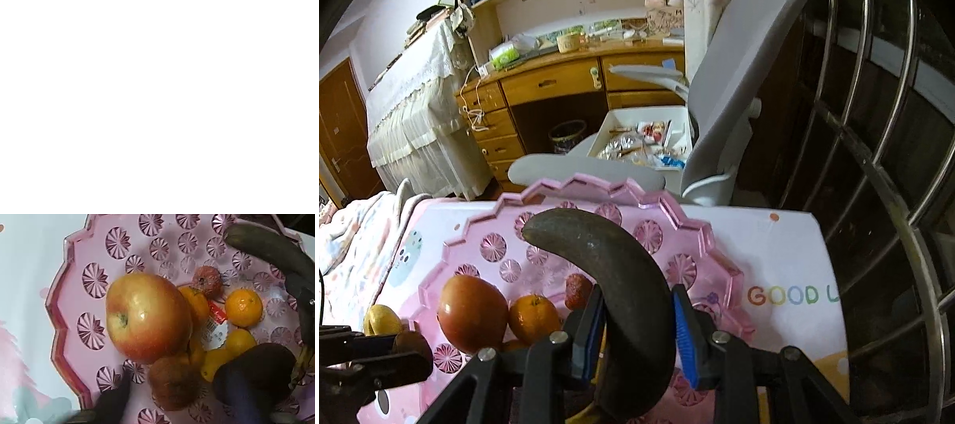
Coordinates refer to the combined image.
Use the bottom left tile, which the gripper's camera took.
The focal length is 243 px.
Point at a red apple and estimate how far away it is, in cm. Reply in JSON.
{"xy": [148, 317], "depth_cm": 15.1}
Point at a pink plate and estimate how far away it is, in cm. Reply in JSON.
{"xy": [71, 264], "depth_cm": 16.2}
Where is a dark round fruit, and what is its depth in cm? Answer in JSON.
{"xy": [263, 362], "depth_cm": 17.7}
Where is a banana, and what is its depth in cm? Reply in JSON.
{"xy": [276, 256], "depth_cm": 18.2}
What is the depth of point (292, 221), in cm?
62.0
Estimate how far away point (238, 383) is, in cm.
10.0
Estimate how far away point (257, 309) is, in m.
0.234
